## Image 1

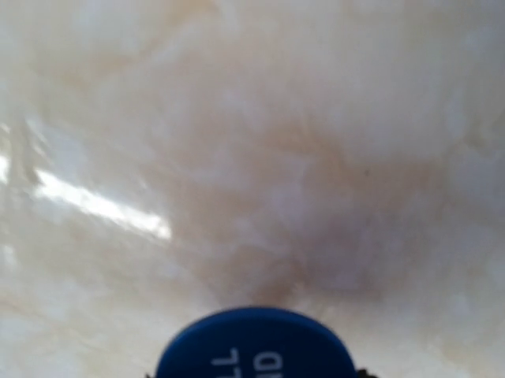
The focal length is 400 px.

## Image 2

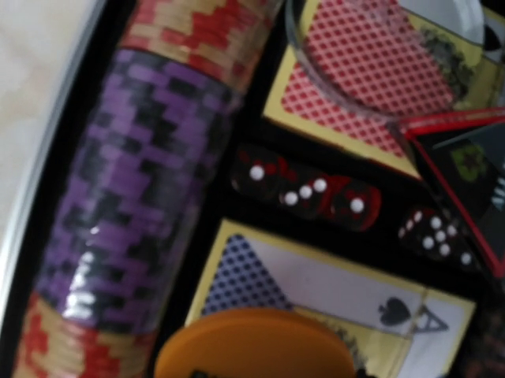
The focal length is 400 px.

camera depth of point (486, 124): 11.5cm.
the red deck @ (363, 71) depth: 11.2cm.
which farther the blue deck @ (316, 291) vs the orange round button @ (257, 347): The blue deck.
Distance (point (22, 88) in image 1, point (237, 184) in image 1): 7.2cm.
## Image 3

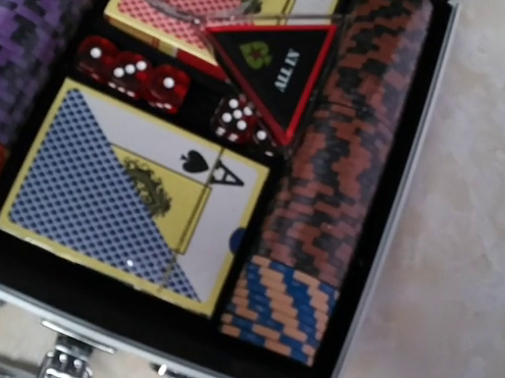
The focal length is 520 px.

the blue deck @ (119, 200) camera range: 19.6cm.
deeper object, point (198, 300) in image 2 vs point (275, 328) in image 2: Point (198, 300) in image 2.
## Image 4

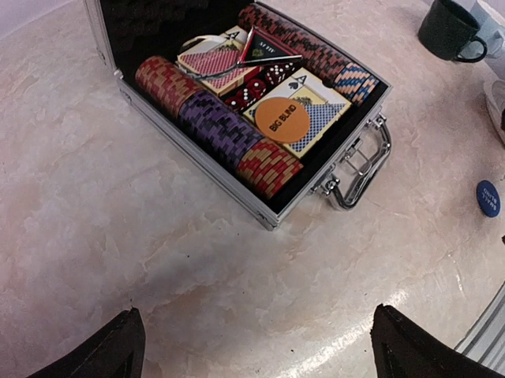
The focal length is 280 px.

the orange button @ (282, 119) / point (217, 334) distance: 18.2cm.
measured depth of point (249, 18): 27.6cm.
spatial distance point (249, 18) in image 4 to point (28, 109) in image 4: 28.6cm.
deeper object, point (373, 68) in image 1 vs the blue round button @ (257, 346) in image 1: Point (373, 68) in image 1.
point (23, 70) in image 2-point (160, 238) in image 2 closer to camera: Point (160, 238) in image 2.
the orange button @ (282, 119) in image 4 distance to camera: 23.3cm.
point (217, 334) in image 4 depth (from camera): 19.2cm.
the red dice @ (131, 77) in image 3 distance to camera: 20.9cm.
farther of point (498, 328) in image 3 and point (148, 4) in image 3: Point (498, 328) in image 3.
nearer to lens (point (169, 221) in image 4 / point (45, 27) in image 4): Point (169, 221) in image 4.
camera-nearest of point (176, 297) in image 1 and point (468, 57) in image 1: Point (468, 57) in image 1.
